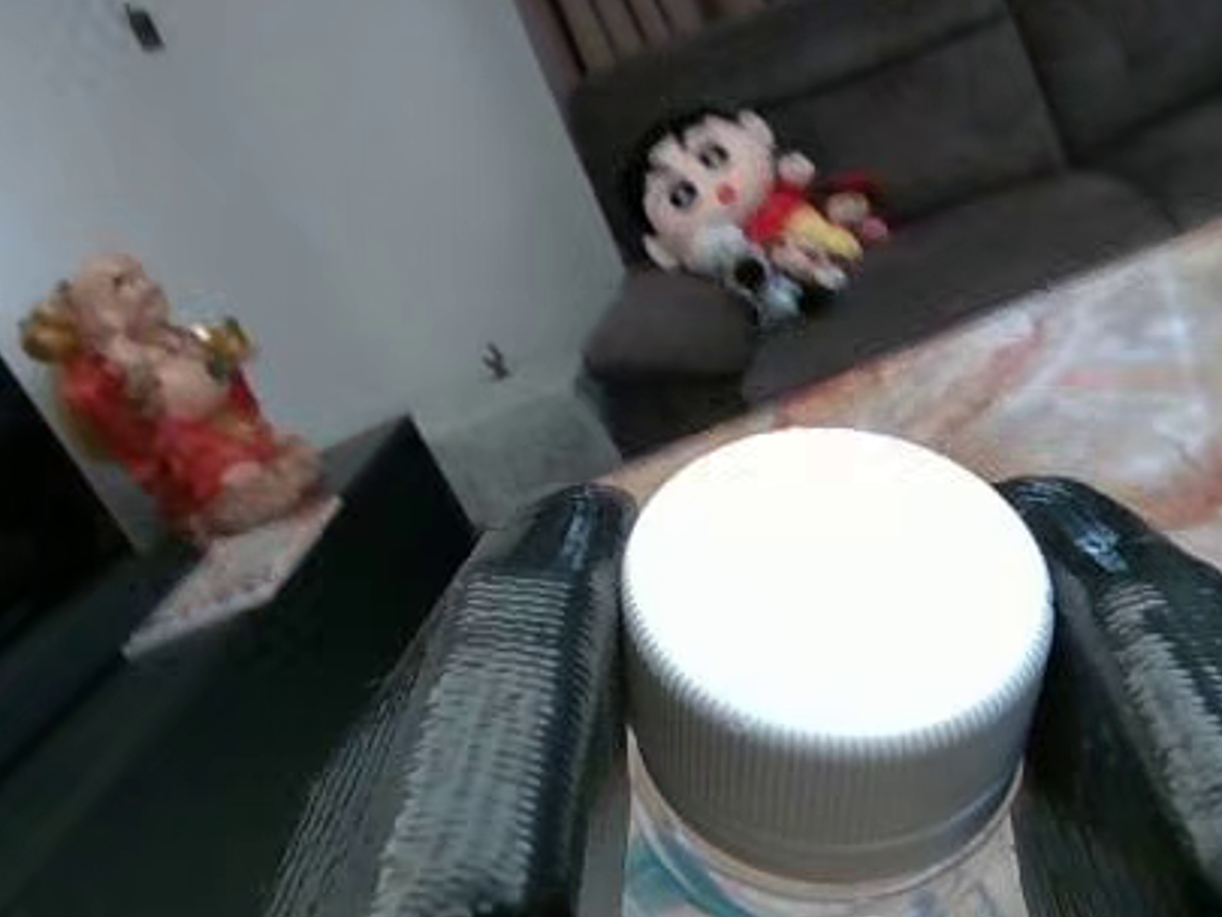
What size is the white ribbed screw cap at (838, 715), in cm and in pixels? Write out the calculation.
True span ≈ 3.3 cm
Edge pixels: (838, 429), (838, 885)
Span in pixels = 885 − 429 = 456 px
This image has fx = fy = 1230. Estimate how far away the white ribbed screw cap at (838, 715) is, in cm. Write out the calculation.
Depth = focal length × true span ÷ span in pixels = 1230 × 3.3 ÷ 456 = 8.9 cm
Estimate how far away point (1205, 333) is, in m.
0.59
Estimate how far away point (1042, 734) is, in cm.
8.3
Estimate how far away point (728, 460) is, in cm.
9.5
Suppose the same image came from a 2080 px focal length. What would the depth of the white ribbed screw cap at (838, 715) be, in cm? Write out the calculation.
Depth = focal length × true span ÷ span in pixels = 2080 × 3.3 ÷ 456 = 15.1 cm
